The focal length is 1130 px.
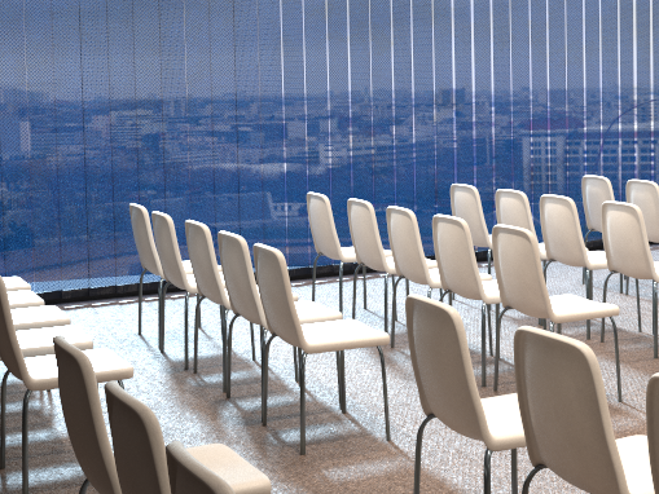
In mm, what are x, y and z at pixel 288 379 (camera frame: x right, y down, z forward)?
(-224, 727, 6369)

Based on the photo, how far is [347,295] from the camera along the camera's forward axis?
29.3 feet

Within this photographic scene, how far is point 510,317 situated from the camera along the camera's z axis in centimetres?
787

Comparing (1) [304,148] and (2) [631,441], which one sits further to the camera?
(1) [304,148]

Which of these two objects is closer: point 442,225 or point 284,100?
point 442,225

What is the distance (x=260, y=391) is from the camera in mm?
6142

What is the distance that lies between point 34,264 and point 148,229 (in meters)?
1.90

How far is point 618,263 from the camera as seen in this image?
6.76 metres

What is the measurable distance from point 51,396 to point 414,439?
2.11 meters

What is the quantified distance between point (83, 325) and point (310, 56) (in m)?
2.97

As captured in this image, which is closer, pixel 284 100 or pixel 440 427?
pixel 440 427

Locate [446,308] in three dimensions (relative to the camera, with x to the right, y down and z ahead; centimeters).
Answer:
(37, 19, 358)

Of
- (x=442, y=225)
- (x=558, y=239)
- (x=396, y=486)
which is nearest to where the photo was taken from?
(x=396, y=486)

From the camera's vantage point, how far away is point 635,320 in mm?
7639

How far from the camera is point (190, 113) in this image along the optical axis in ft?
29.9

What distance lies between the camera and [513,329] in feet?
24.6

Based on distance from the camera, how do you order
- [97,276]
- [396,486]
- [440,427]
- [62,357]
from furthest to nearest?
[97,276] → [440,427] → [396,486] → [62,357]

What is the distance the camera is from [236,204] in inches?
369

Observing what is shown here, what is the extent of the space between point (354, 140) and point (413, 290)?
4.85ft

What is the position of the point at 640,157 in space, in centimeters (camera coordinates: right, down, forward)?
(305, -88, 1095)

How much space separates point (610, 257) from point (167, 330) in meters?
3.00

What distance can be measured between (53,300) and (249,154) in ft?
6.28

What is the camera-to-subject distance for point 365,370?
6.51 meters
